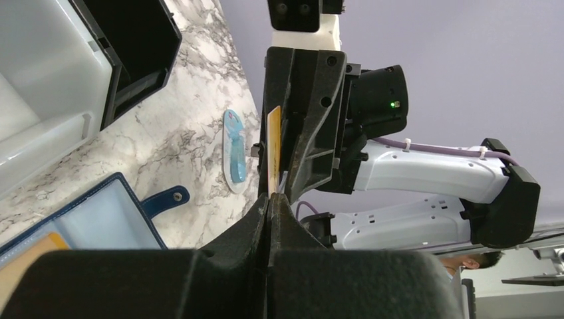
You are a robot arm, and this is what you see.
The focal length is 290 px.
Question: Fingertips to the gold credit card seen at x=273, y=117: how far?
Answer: 5.3 cm

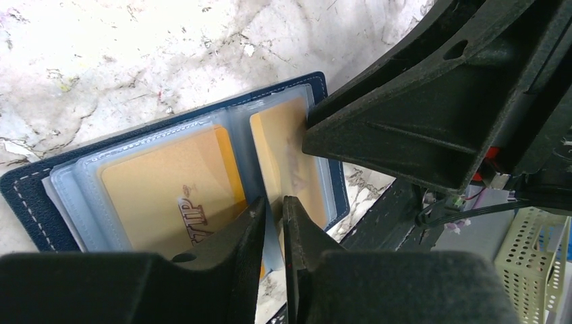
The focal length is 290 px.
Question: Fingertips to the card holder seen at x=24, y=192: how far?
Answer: 9.7 cm

